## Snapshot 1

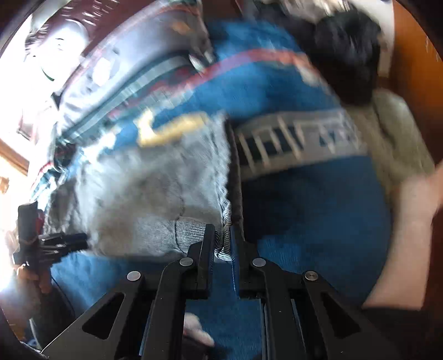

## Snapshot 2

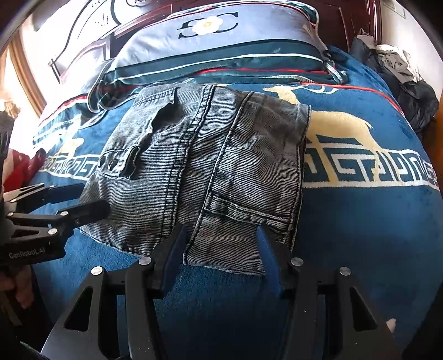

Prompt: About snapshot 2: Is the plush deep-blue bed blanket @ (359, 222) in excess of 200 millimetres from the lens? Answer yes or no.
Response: no

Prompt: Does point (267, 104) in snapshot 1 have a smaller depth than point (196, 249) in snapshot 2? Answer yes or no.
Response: no

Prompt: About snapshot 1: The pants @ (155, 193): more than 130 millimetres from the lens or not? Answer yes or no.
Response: yes

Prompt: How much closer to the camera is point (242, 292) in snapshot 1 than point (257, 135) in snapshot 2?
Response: 68 millimetres

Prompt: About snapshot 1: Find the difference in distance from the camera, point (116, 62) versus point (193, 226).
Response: 175 millimetres

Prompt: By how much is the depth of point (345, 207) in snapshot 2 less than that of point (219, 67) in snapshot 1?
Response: 150 millimetres

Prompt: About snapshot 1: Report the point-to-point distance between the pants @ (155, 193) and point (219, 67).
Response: 263 millimetres

